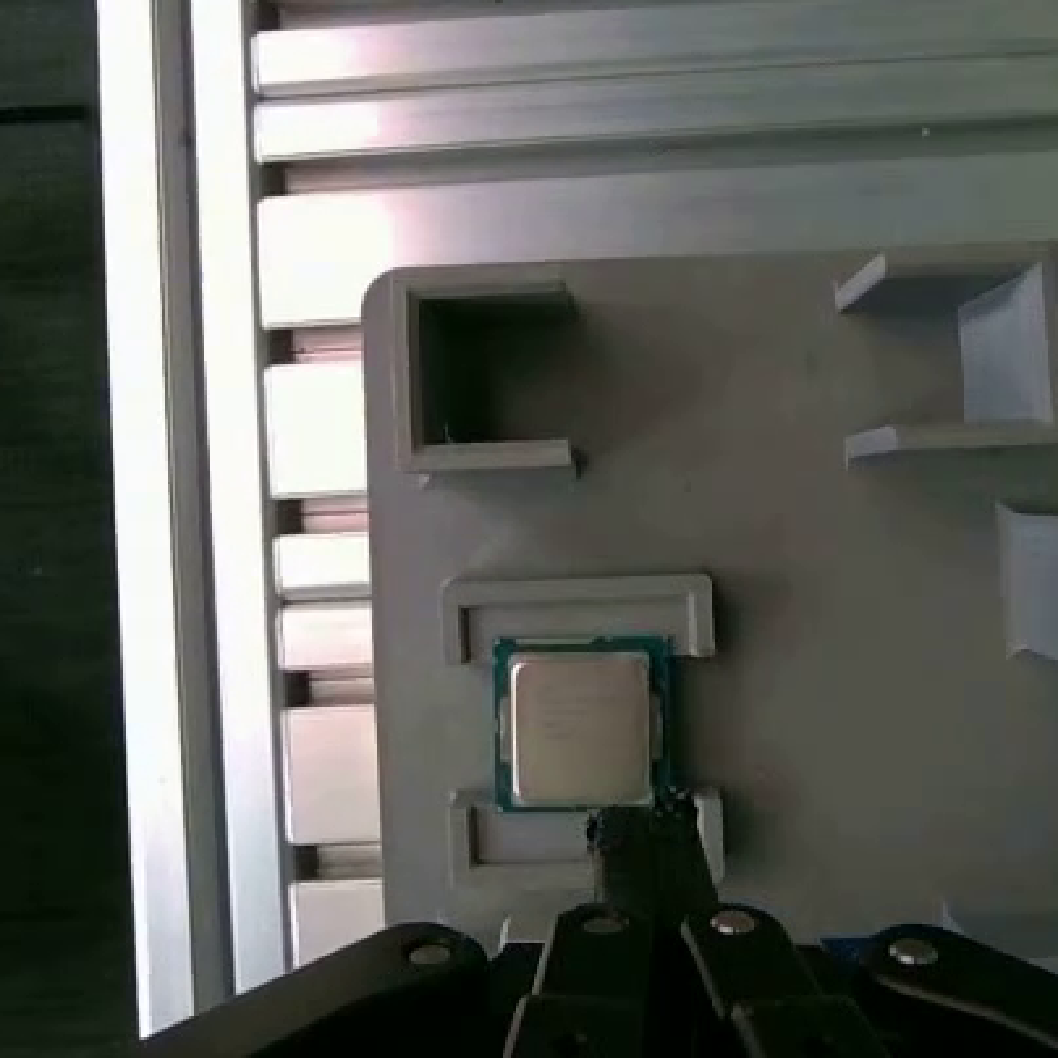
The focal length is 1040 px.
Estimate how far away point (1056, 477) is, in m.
0.233
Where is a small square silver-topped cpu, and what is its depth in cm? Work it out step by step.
Location: (577, 705)
Edges: (577, 653), (577, 805)
Span in pixels = 805 - 653 = 152 px
Actual span ~ 3.2 cm
Depth = focal length * actual span / span in pixels = 1040 * 3.2 / 152 = 21.9 cm
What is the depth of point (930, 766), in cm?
23.1
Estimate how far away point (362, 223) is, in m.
0.245
